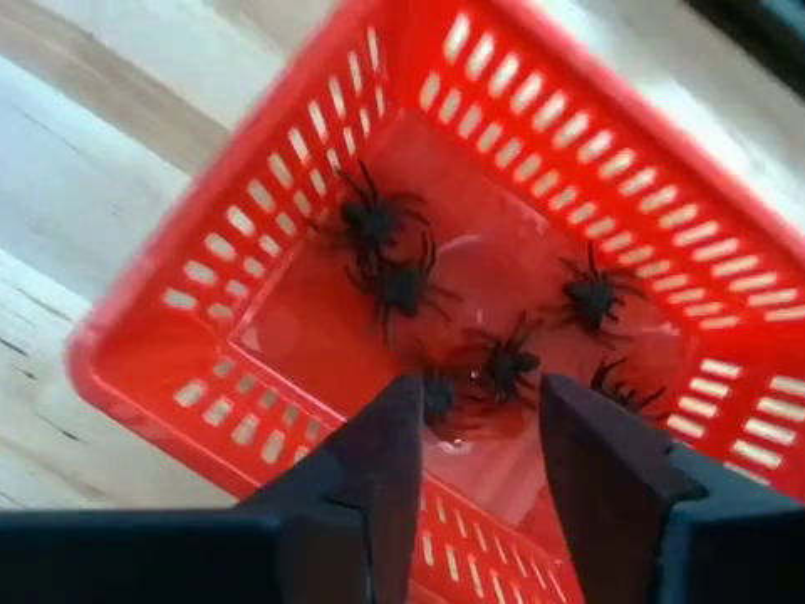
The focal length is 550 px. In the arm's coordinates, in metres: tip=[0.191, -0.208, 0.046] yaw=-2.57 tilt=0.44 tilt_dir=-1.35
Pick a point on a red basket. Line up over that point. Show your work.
Red basket: pixel (228, 338)
Going straight down, the gripper lands at: (440, 373)
Error right in the picture: about -0.061 m
Error up in the picture: about 0.011 m
Picture right, in the arm's axes = (cos(yaw), sin(yaw)) = (cos(-2.57), sin(-2.57)) = (-0.841, -0.541)
Picture up, in the arm's axes = (-sin(yaw), cos(yaw)) = (0.541, -0.841)
Move = error right * picture right + error up * picture up = -0.061 * (-0.841, -0.541) + 0.011 * (0.541, -0.841) = (0.057, 0.024) m
New position = tip + move = (0.191, -0.208) + (0.057, 0.024) = (0.248, -0.184) m
Length of the move = sqrt(0.057^2 + 0.024^2) = 0.062 m
Lined up before the move (within 0.02 m)? 0.062 >= 0.02, so no
